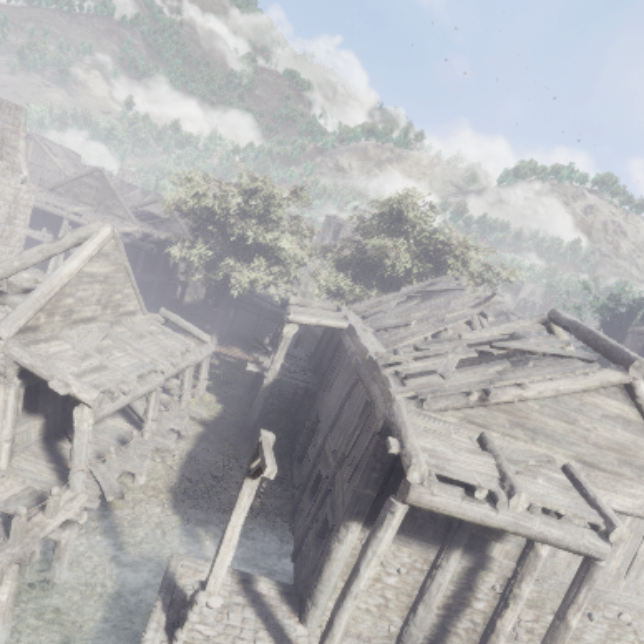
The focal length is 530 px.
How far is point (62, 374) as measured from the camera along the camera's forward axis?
40.8 ft

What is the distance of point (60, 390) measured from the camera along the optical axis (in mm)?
12115

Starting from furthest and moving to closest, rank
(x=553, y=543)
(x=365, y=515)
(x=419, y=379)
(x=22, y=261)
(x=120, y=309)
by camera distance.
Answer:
(x=120, y=309)
(x=22, y=261)
(x=419, y=379)
(x=365, y=515)
(x=553, y=543)

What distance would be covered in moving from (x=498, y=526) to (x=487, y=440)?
7.27 feet

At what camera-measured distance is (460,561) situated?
12467mm

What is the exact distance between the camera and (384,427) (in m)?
11.9

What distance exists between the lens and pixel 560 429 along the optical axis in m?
12.4

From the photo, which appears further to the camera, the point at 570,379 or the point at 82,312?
the point at 82,312

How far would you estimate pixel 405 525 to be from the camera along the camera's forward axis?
12273 millimetres

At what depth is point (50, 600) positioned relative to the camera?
11.9m

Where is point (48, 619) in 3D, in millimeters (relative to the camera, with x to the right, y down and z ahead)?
(-6309, 6898, 11360)

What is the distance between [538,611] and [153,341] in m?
14.5

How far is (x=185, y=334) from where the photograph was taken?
36.1 metres

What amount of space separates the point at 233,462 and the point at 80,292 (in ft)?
28.5

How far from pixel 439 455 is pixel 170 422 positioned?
11.8 meters

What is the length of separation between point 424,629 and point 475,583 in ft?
5.65

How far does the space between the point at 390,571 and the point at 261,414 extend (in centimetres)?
1236

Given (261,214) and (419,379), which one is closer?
(419,379)

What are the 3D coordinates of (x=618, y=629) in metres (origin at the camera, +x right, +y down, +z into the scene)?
(7.85, 8.19, 13.32)

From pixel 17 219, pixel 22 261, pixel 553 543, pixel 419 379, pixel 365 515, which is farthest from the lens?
pixel 17 219

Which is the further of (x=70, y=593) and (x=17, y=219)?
(x=17, y=219)

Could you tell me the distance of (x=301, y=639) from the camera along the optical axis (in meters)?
11.5

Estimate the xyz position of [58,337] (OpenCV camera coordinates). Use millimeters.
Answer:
(-7215, 506, 14450)
